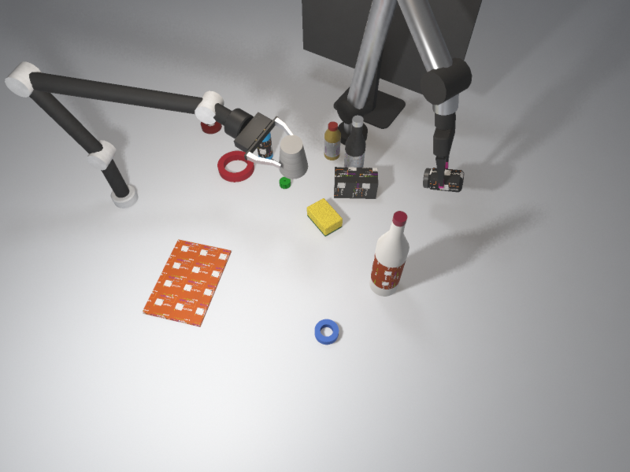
The camera sees the surface at (379, 42) at a depth of 1.16 meters.
Of the cup seen at (292, 157) and the box seen at (355, 182), the one farther from the camera is the box.
Along the camera's viewing axis, the jar seen at (450, 179) is 1.22 meters out.
